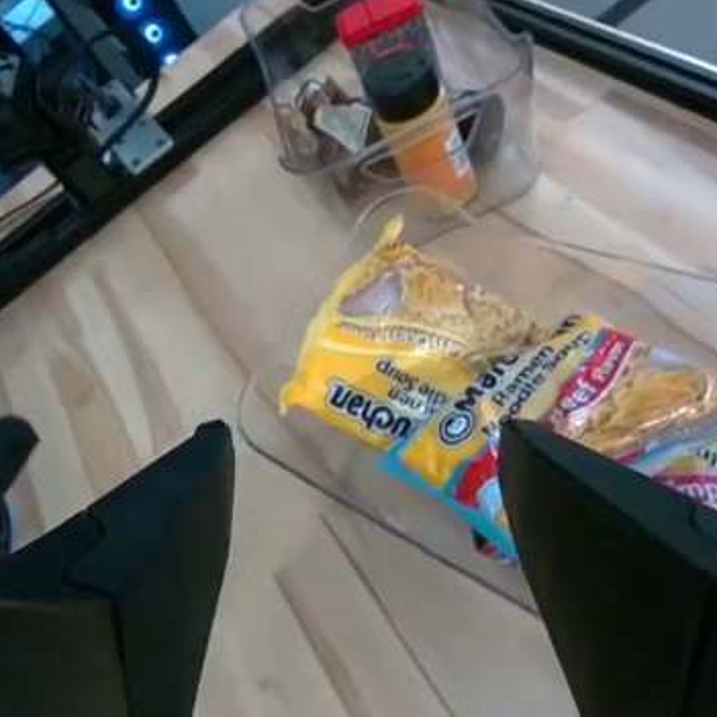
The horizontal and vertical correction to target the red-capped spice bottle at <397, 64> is 38 mm right and 74 mm up.
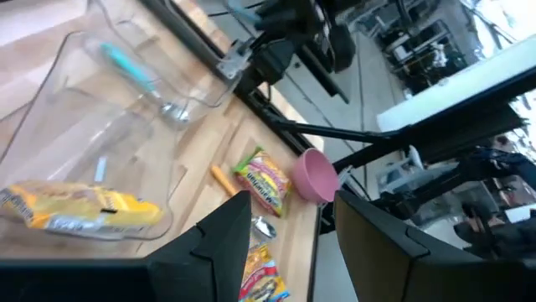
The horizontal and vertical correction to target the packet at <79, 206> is 188 mm left and 77 mm down.
